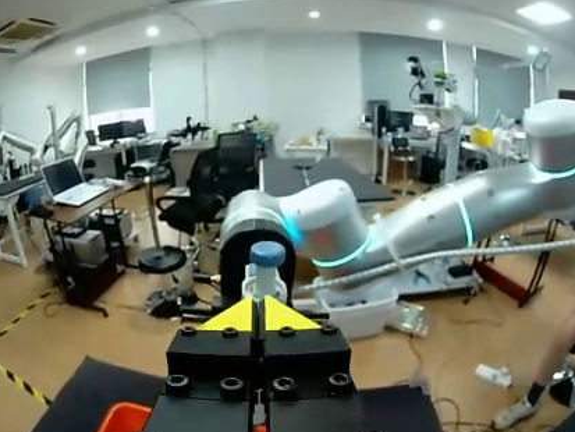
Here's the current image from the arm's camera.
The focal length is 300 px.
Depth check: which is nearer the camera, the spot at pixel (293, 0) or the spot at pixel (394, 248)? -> spot at pixel (394, 248)
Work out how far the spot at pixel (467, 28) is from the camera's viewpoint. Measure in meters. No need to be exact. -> 3.1
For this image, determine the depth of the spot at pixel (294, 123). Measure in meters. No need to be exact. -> 4.8
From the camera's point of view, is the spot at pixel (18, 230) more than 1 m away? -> Yes.
